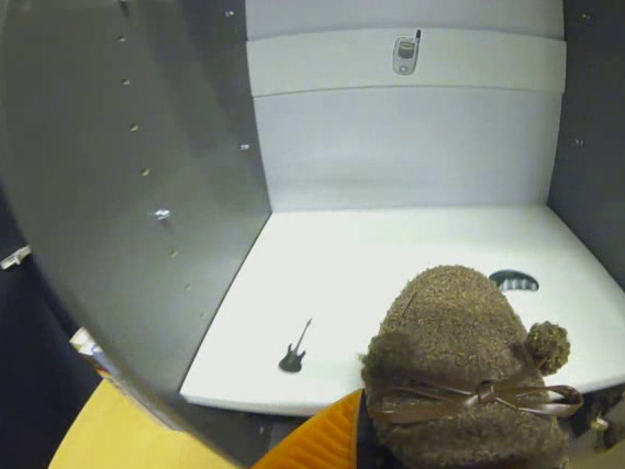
So which is further, the shoe cabinet at x=402, y=119 or the small guitar sticker at x=293, y=350?
Answer: The shoe cabinet lies farther out.
Range to the white cabinet shelf at x=354, y=274?
Answer: It's 29.8 centimeters away.
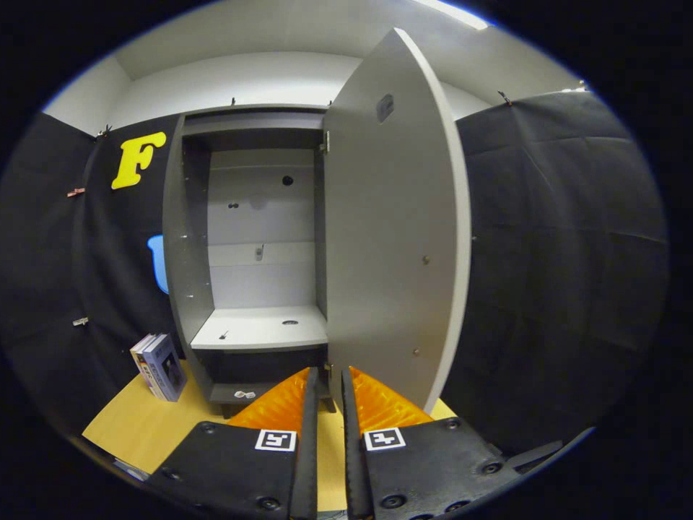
So which is further, the shoe cabinet at x=253, y=238 or the single shelf at x=263, y=328?
Answer: The shoe cabinet lies farther out.
Range to the point at x=349, y=353?
Answer: It's 36.4 centimeters away.
